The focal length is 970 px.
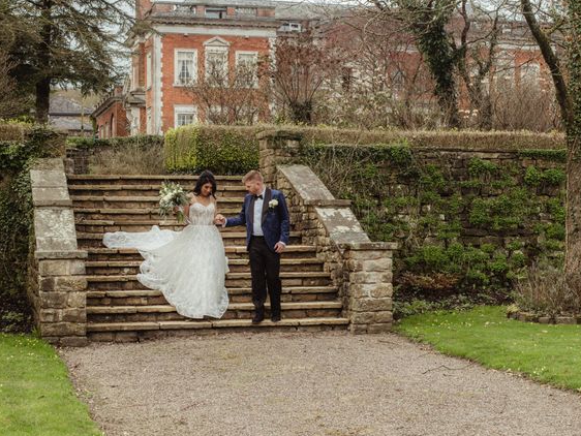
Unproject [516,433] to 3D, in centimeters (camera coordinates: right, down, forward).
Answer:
(173, 165, 740)

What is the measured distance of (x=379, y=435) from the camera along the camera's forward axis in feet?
24.2

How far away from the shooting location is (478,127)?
2271 cm

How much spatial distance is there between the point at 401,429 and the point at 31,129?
9924mm

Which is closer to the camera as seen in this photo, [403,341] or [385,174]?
[403,341]

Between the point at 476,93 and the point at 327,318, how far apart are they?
1270 cm

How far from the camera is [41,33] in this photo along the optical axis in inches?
1398

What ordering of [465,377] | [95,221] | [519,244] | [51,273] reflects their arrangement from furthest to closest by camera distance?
[519,244]
[95,221]
[51,273]
[465,377]

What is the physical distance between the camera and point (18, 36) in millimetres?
33763

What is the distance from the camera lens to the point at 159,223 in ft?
50.6

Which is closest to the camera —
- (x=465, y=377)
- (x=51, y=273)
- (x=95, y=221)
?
(x=465, y=377)

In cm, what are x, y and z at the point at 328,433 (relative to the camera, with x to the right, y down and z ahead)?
(29, 166, 744)

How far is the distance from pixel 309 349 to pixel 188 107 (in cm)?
3766

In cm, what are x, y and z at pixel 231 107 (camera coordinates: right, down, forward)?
(-171, -317, 2786)

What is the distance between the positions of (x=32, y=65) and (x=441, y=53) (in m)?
18.4

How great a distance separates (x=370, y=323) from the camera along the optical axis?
12851 millimetres

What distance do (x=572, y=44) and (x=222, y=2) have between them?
40.9 metres

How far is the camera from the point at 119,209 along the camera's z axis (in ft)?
50.7

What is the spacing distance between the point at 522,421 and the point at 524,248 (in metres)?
10.1

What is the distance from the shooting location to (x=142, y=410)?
26.8ft

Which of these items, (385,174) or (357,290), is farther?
(385,174)

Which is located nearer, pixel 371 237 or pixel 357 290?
pixel 357 290

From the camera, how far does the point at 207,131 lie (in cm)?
1807
